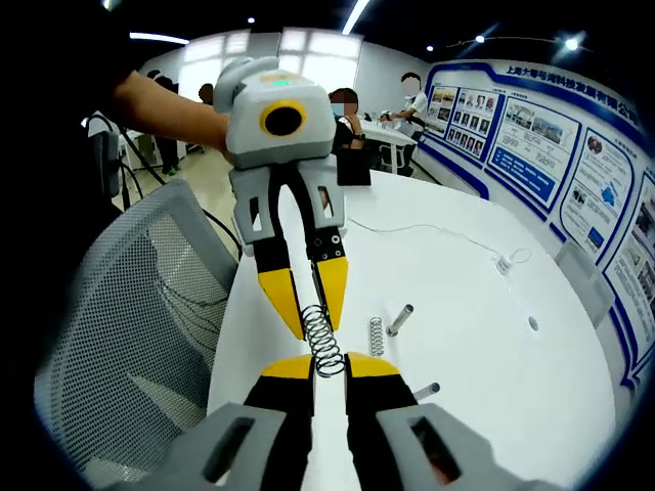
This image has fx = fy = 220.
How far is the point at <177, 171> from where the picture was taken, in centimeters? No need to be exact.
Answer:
237 cm
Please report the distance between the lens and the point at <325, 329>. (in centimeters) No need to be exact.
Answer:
13 cm
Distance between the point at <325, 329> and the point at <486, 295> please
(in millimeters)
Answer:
394 mm
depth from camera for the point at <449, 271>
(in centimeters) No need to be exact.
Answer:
39 cm
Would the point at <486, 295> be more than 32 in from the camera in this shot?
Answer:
No
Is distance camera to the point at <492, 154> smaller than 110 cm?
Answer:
No
